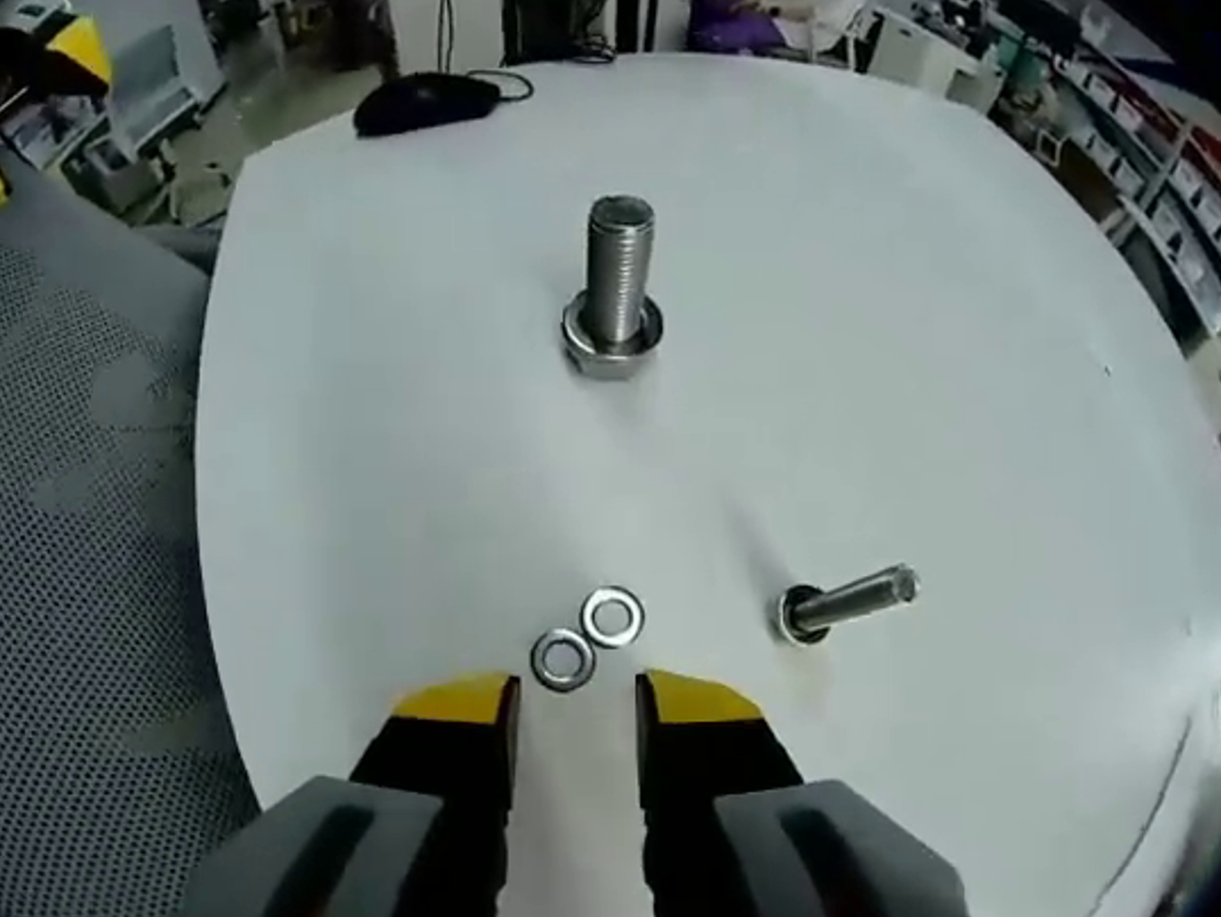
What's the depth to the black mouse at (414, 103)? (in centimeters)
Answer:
26.2 cm
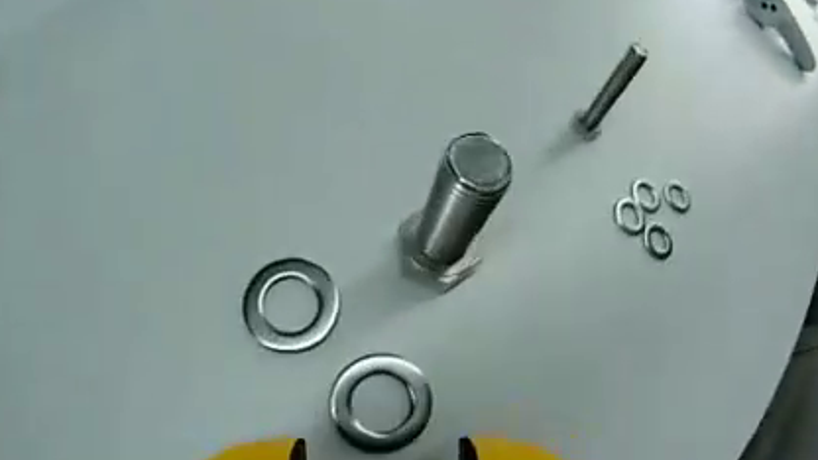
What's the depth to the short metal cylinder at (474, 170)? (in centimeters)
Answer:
10.1 cm
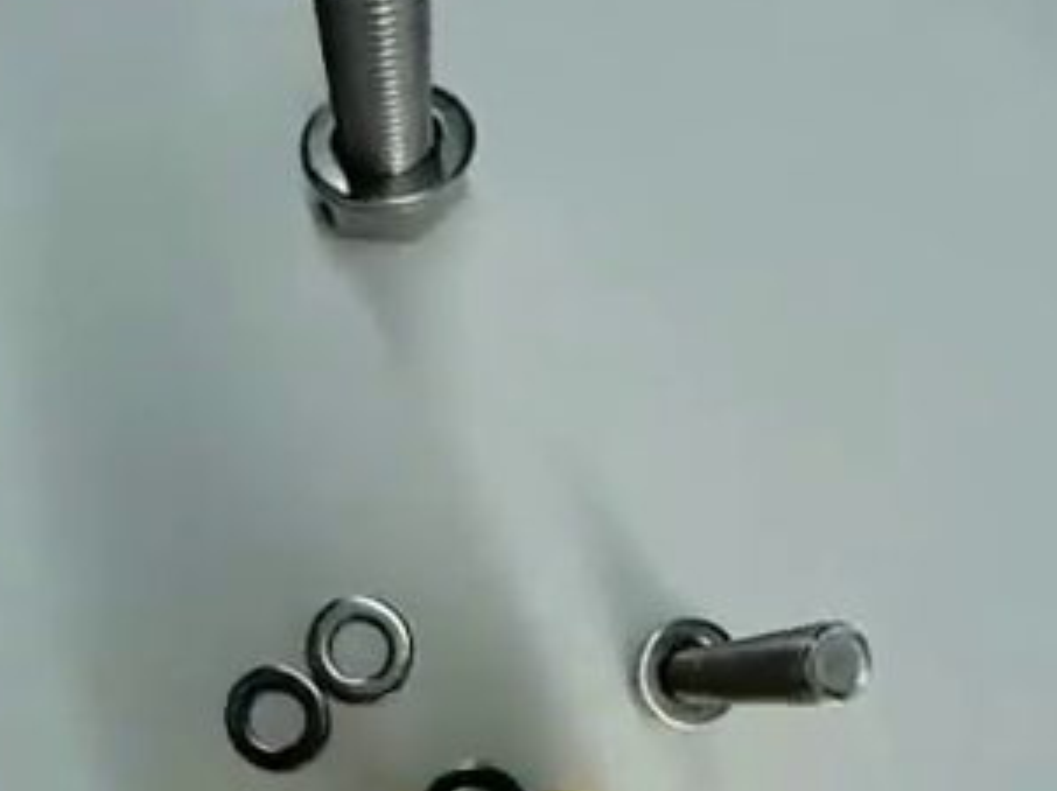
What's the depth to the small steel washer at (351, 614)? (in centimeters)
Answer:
13.2 cm
